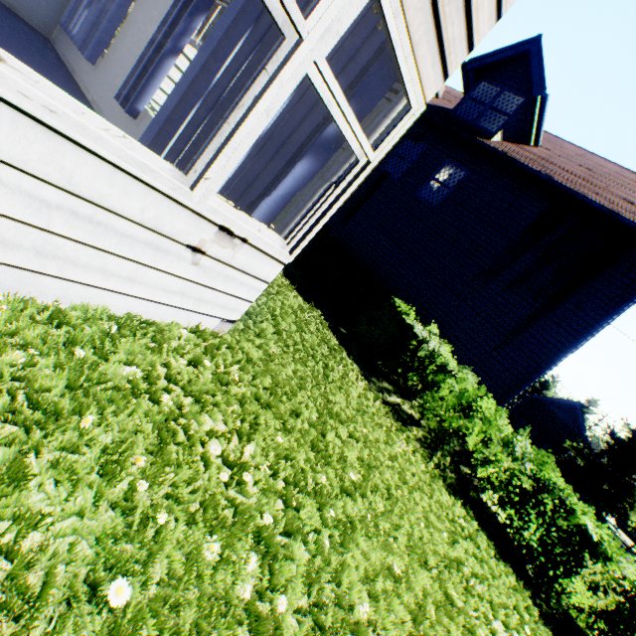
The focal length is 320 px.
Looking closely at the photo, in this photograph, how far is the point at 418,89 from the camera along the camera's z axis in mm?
2279

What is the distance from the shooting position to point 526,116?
37.0 feet

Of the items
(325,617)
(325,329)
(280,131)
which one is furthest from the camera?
(325,329)

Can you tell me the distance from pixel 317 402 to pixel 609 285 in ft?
31.4

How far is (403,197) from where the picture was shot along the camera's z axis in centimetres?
1200

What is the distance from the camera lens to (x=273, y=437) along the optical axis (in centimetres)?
242

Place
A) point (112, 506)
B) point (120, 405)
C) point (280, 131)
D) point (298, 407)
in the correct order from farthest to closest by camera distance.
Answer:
point (298, 407)
point (280, 131)
point (120, 405)
point (112, 506)

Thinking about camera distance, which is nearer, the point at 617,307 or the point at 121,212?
the point at 121,212

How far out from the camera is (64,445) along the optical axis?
1.41m

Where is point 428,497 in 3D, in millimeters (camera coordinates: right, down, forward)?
(1490, 2413, 4277)

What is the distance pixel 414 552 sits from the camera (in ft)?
9.87

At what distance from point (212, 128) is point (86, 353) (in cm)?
157

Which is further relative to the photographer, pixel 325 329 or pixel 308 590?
pixel 325 329

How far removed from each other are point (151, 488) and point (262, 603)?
33.1 inches

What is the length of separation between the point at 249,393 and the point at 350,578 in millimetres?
1495

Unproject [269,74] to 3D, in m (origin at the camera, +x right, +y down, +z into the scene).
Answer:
(-0.26, -1.30, 1.69)

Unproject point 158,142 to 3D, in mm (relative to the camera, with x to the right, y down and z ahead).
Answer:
(-996, -1096, 1986)

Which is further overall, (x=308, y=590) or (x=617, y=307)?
(x=617, y=307)

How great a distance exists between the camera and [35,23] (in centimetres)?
808

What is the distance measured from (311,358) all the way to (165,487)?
292 cm

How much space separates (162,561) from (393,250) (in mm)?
11535

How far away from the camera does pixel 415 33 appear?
6.46 ft

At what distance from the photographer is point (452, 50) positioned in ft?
7.29
